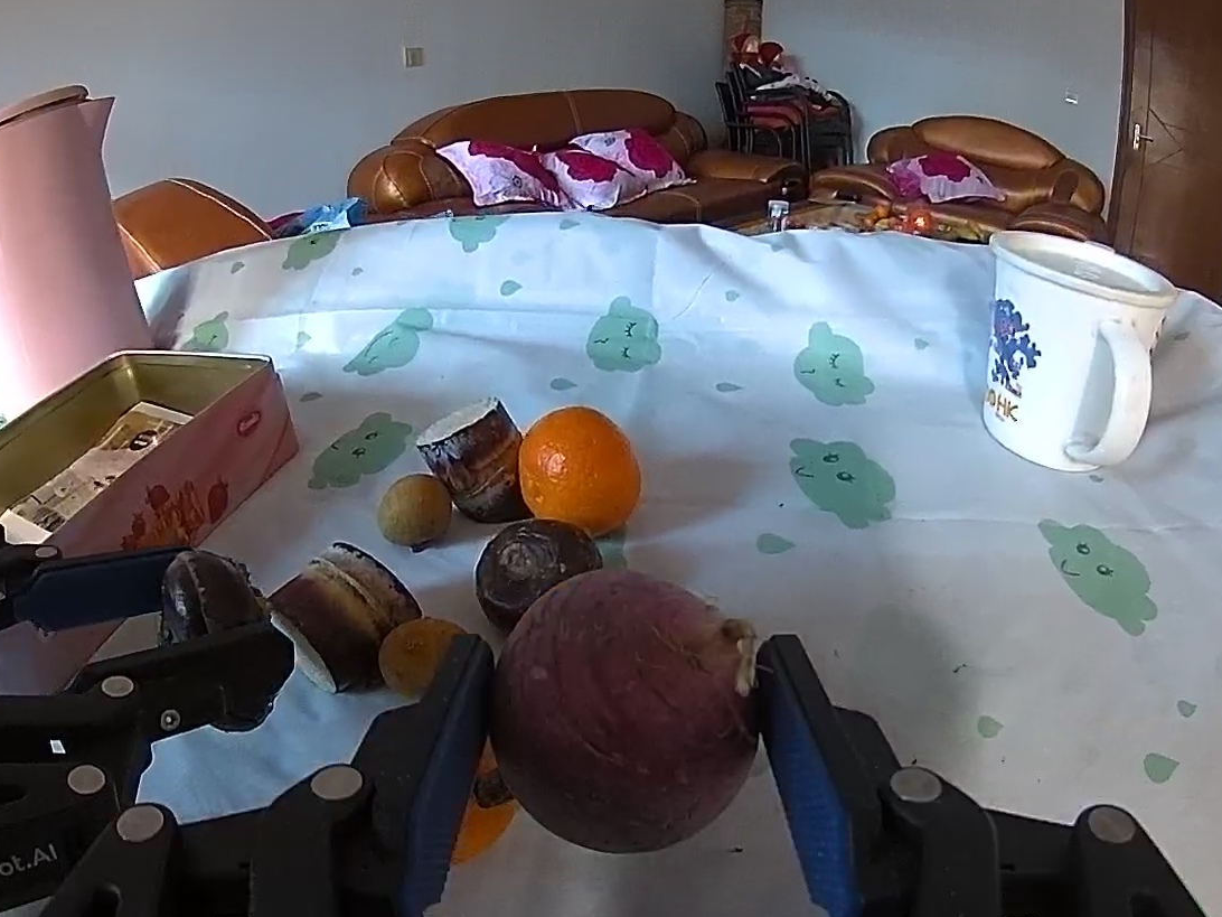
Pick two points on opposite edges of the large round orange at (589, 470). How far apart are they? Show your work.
True size ~ 4.5 cm
Endpoints: (520, 447), (641, 488)
Apparent size = sqrt((641 - 520)**2 + (488 - 447)**2) = 128 px
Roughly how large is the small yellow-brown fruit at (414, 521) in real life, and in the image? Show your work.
True size ~ 2.8 cm
Endpoints: (414, 475), (414, 550)
Apparent size = 550 - 475 = 75 px
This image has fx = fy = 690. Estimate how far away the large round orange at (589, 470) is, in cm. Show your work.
Distance = focal length * true size / apparent size = 690 * 4.5 / 128 = 24.3 cm
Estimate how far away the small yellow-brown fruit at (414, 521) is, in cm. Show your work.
Distance = focal length * true size / apparent size = 690 * 2.8 / 75 = 25.8 cm
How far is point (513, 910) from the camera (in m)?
0.13
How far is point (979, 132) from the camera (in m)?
2.98
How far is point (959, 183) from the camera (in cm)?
279.2
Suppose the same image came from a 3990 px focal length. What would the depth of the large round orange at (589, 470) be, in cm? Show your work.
Distance = focal length * true size / apparent size = 3990 * 4.5 / 128 = 140.3 cm
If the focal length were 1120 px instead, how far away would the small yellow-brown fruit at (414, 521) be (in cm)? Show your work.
Distance = focal length * true size / apparent size = 1120 * 2.8 / 75 = 41.8 cm
